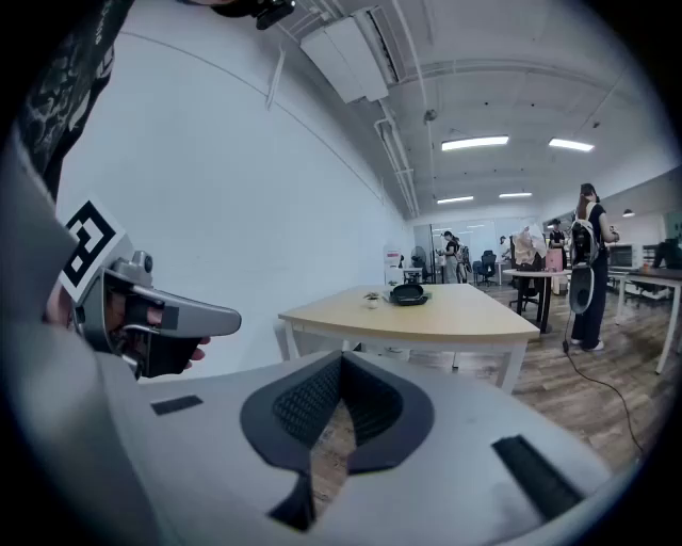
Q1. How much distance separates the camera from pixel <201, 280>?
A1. In camera coordinates, pixel <201, 280> has a depth of 509 millimetres.

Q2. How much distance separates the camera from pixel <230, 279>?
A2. In camera coordinates, pixel <230, 279> has a depth of 618 millimetres.

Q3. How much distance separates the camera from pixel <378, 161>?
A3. In camera coordinates, pixel <378, 161> has a depth of 3235 millimetres.

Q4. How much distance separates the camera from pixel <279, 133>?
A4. In camera coordinates, pixel <279, 133> has a depth of 863 millimetres.

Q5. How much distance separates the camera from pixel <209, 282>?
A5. In camera coordinates, pixel <209, 282> has a depth of 535 millimetres.

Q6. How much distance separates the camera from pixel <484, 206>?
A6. In camera coordinates, pixel <484, 206> has a depth of 4150 millimetres.

